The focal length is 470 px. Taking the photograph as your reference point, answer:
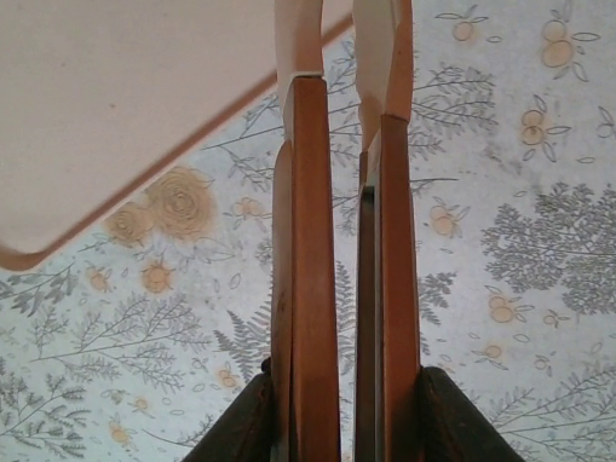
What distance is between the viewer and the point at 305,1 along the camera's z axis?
0.328ft

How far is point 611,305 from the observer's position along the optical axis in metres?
0.232

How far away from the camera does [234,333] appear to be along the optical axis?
11.90 inches

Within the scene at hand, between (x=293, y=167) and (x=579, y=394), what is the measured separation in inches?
9.73

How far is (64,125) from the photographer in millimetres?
282

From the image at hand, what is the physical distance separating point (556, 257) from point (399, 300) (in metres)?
0.182

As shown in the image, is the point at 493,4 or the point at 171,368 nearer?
the point at 493,4

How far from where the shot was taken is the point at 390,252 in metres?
0.088

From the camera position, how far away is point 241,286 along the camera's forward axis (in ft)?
0.947

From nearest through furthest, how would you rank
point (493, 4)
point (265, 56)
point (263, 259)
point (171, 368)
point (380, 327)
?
point (380, 327) → point (493, 4) → point (265, 56) → point (263, 259) → point (171, 368)

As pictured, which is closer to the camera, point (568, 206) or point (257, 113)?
point (568, 206)

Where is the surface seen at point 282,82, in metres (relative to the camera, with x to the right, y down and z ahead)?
(-0.005, -0.031, 0.100)

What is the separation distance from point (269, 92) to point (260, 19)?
3.4cm

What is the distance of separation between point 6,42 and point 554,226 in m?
0.314

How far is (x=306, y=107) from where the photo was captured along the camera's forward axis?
0.094m

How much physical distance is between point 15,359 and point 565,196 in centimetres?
39.3

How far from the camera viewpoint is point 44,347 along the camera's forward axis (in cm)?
35.3

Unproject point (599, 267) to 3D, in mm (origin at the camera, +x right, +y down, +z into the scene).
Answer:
(147, 19, 227)

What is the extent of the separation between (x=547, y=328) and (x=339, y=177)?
13.8cm

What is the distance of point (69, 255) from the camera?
0.318 m

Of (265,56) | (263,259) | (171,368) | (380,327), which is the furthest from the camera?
(171,368)

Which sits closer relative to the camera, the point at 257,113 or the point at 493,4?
the point at 493,4

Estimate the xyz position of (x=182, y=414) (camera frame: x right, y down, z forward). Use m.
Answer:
(-0.089, 0.131, 0.339)
